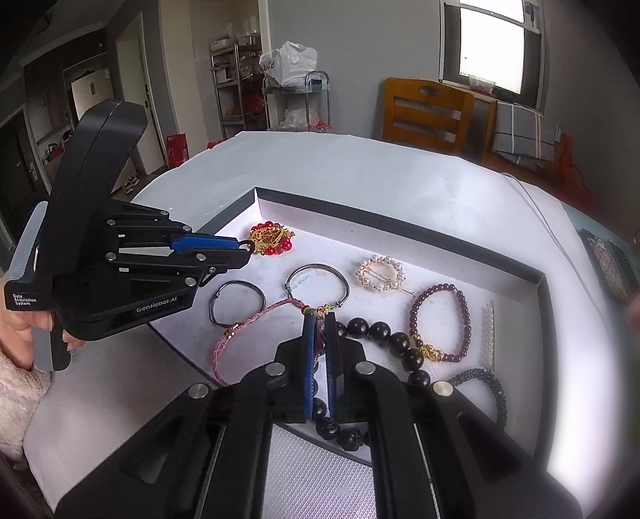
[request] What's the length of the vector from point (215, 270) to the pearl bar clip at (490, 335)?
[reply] 21.1 cm
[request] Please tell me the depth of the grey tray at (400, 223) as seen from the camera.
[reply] 19.3 cm
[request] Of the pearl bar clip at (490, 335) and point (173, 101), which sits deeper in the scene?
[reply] point (173, 101)
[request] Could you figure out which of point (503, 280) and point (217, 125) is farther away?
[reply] point (217, 125)
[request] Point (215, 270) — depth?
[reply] 16.3 cm
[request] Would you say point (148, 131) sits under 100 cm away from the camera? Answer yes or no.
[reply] no
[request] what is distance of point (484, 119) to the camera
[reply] 73.3 cm
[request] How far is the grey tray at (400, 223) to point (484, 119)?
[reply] 101.9 cm
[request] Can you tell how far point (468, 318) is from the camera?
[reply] 16.1 cm
